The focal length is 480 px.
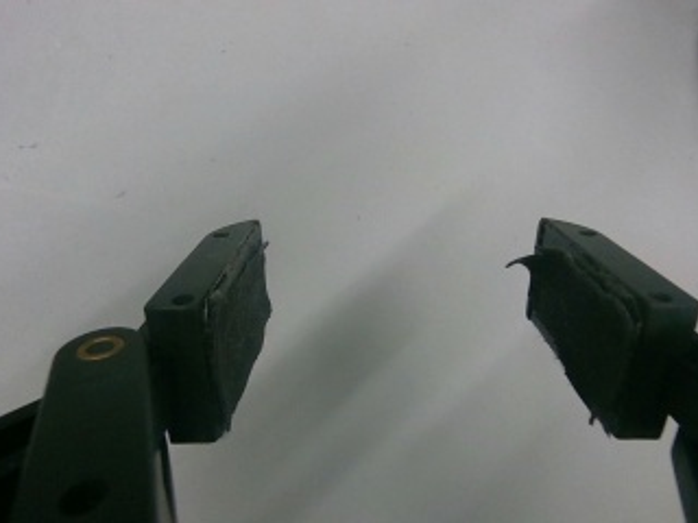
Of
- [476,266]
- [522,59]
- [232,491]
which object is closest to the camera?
[232,491]

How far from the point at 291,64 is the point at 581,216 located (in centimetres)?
11.3

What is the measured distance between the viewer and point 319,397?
0.138 metres

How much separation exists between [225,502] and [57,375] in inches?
3.18

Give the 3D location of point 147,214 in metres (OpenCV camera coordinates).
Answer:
(-0.061, -0.014, 0.147)

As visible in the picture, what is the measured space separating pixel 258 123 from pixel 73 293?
7.6 cm

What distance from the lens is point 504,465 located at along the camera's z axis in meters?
0.137

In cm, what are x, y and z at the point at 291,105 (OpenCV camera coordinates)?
(-1.9, -5.2, 16.0)

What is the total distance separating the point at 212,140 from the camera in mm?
154

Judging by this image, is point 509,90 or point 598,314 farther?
point 509,90

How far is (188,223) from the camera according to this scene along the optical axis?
0.483 feet

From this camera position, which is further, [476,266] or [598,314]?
[476,266]

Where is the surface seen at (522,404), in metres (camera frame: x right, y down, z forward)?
(0.053, 0.044, 0.143)

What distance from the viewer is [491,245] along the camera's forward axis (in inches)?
6.10

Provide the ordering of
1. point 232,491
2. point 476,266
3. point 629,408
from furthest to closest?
point 476,266, point 232,491, point 629,408

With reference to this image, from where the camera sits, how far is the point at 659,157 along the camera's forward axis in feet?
0.556

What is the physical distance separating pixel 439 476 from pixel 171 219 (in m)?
0.111

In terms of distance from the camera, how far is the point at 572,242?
92 mm

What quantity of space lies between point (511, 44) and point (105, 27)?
14.3 cm

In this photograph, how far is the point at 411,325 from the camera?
0.478 ft

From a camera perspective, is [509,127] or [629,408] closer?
[629,408]

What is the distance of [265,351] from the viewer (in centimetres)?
14.0

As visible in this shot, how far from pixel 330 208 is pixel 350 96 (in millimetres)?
41
